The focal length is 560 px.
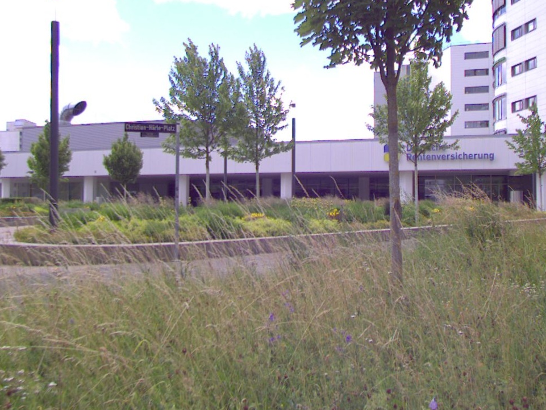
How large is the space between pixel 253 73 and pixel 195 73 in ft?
14.2

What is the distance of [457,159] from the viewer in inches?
1622

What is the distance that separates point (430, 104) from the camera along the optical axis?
68.0 feet

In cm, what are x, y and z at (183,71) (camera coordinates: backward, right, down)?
(-1987, -313, -453)

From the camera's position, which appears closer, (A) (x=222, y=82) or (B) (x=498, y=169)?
(A) (x=222, y=82)

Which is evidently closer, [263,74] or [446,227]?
[446,227]

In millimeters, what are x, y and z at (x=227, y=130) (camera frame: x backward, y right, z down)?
(-20880, -1664, -2651)

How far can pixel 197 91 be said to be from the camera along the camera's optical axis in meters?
20.0

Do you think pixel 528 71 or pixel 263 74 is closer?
pixel 263 74

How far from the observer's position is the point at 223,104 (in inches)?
760

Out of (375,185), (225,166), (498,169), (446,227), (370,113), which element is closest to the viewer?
(446,227)

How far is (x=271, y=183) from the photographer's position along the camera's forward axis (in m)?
56.6

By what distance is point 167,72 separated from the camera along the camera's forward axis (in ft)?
70.4

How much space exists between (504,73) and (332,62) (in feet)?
173

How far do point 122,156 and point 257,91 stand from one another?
70.2 feet

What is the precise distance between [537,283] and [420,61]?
9.63 ft

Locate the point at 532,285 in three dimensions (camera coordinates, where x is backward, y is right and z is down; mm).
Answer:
(-6827, 3180, 952)

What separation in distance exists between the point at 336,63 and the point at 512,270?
3.43 meters

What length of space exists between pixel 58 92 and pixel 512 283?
11.2 m

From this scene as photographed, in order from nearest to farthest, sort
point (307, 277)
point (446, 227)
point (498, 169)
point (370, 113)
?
point (307, 277) → point (446, 227) → point (370, 113) → point (498, 169)

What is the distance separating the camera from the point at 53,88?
44.8 ft

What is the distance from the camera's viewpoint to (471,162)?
40.8 metres

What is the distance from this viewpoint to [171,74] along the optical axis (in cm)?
2124
